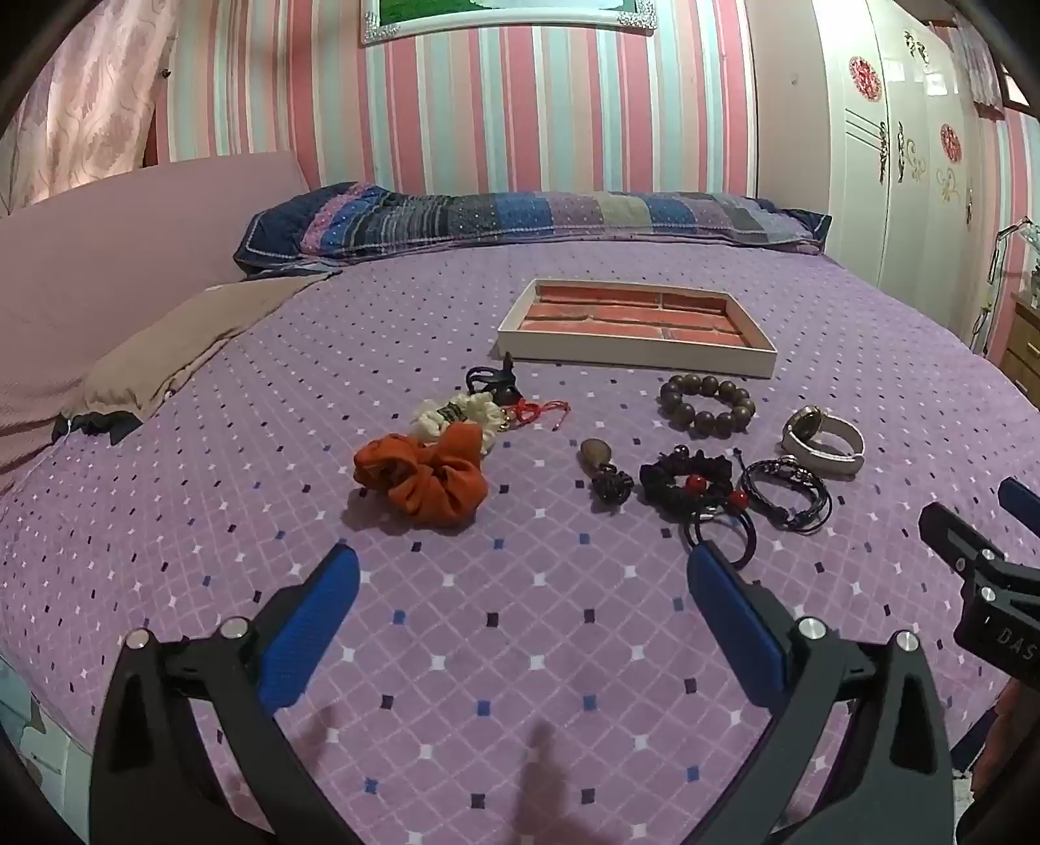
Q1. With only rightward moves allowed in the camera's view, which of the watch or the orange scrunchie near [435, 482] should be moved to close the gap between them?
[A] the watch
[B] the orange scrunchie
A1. B

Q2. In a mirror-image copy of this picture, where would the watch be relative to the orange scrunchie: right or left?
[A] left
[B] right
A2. A

